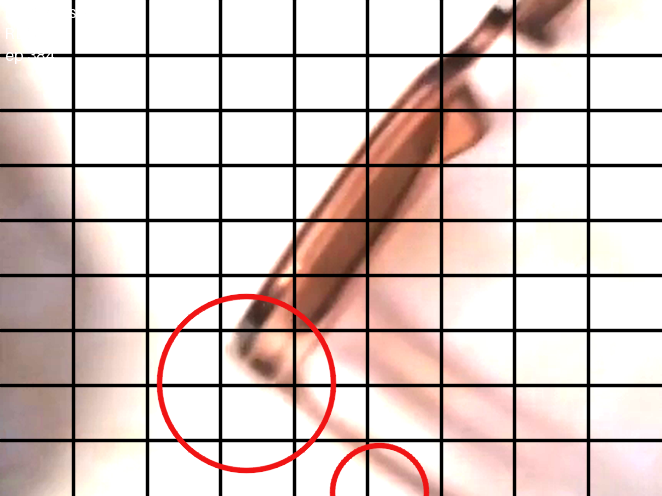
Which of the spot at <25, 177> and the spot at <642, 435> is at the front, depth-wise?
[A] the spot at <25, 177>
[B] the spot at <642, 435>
[B] the spot at <642, 435>
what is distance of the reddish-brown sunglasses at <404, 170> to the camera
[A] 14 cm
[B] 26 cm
[A] 14 cm
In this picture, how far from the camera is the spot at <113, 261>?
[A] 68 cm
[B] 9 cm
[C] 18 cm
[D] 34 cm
[C] 18 cm
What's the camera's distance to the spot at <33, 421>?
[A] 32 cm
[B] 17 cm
[B] 17 cm
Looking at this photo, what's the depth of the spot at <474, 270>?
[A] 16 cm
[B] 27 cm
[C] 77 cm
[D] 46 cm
[A] 16 cm
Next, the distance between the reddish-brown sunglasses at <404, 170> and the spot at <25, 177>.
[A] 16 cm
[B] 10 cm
[B] 10 cm
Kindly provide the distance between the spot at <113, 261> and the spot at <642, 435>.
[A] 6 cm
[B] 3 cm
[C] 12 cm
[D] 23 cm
[C] 12 cm
